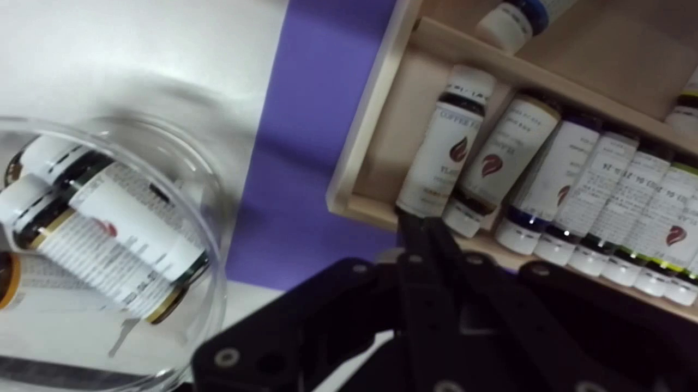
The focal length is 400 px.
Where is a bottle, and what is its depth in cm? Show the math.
Location: (459, 113)
Edge pixels: (426, 133), (469, 151)
Size in pixels = √((469 - 426)² + (151 - 133)²) = 47 px
Physical size ≈ 2.3 cm
Depth = focal length · physical size / size in pixels = 400 · 2.3 / 47 = 19.6 cm
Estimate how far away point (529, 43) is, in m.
0.200
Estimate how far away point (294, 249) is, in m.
0.225
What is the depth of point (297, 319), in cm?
9.7
